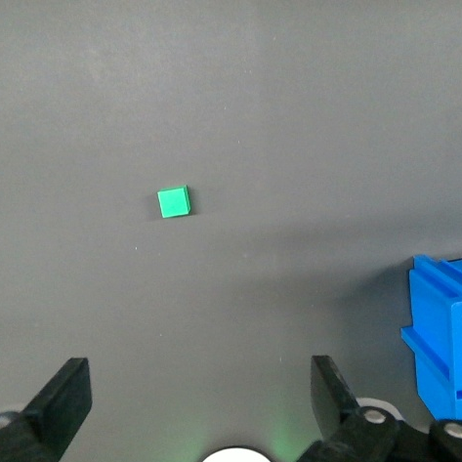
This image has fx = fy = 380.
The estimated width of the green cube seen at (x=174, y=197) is 41 millimetres.
